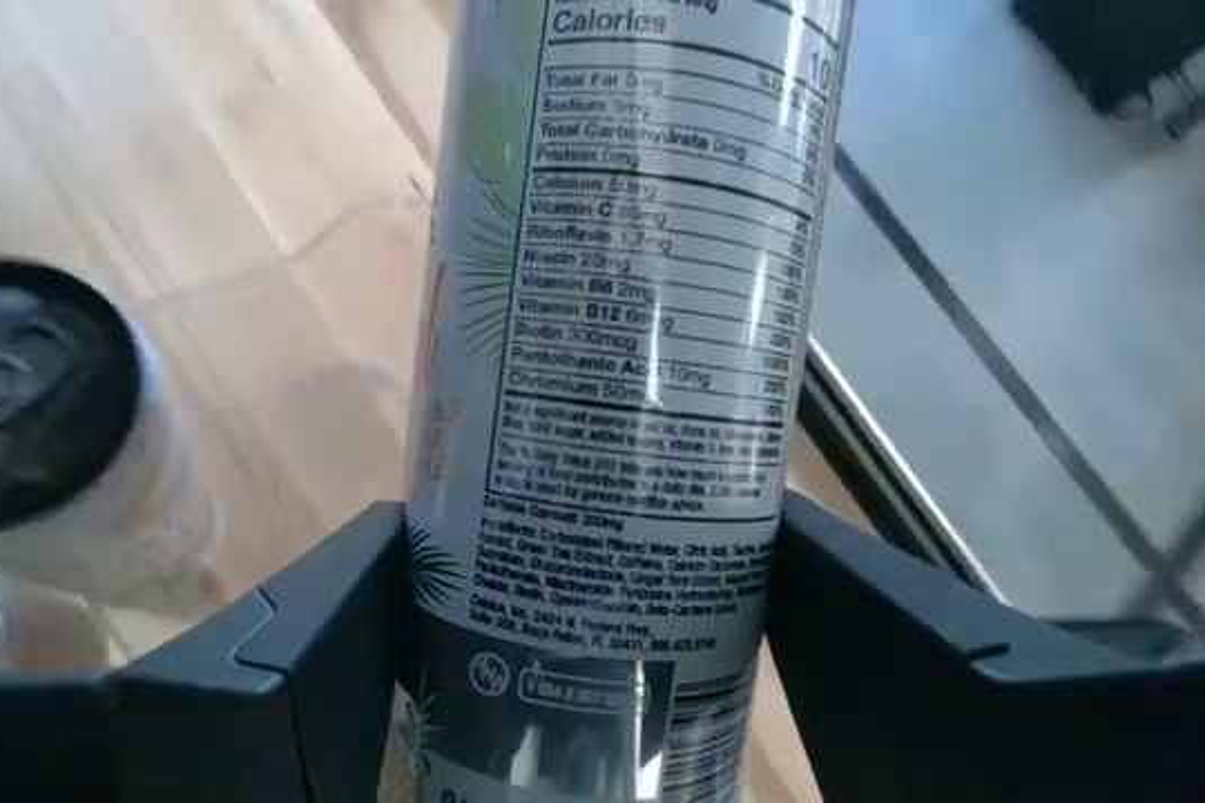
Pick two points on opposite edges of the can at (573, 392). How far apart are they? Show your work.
Real size ≈ 4.8 cm
Edge pixels: (418, 373), (788, 420)
Size in pixels = √((788 - 418)² + (420 - 373)²) = 373 px
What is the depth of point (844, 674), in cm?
7.6
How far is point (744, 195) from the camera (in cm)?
8.7
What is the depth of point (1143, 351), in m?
1.87
